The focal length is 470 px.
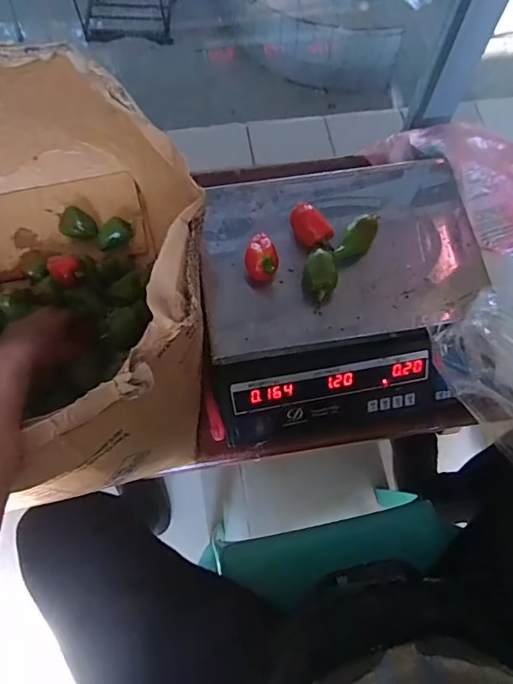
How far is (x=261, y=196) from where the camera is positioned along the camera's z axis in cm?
59.1

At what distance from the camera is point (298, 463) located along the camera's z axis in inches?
39.55

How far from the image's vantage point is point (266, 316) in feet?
1.779

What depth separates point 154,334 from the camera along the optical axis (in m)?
0.407

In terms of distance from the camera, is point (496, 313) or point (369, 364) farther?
point (369, 364)

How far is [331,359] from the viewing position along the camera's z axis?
0.540 metres

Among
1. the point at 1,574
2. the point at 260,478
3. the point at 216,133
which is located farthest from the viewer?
the point at 216,133

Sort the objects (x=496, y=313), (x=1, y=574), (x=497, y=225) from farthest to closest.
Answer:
(x=497, y=225) > (x=1, y=574) > (x=496, y=313)

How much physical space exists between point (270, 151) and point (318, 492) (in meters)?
0.814

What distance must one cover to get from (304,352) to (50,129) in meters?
0.461

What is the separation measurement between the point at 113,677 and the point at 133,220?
2.072 ft

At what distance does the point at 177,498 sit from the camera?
939mm

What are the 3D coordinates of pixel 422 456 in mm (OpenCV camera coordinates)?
(339, 234, 959)

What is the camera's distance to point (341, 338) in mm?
531

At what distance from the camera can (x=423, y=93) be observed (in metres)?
0.678

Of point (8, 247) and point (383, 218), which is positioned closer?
point (383, 218)

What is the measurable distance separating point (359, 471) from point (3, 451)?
0.762m

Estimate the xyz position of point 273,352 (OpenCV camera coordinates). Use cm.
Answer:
(2.0, 1.2, 53.5)

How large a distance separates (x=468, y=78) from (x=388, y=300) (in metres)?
0.361

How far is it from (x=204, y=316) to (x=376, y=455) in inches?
24.03

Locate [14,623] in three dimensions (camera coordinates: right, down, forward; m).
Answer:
(-0.232, 0.270, 0.475)

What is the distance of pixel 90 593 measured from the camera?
2.266 feet

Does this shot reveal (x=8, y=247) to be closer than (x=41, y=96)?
No
